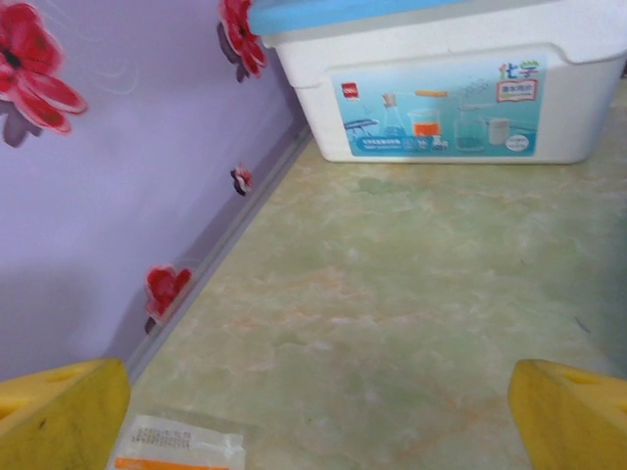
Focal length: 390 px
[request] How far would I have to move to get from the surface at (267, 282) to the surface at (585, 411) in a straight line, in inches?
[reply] approximately 12 inches
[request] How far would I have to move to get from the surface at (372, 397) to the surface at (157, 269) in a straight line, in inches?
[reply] approximately 11 inches
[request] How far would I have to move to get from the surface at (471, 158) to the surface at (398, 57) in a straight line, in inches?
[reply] approximately 5 inches
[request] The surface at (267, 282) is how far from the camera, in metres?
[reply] approximately 0.36 metres
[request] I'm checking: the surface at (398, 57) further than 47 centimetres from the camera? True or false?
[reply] false
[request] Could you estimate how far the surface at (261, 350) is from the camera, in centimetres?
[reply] approximately 30 centimetres
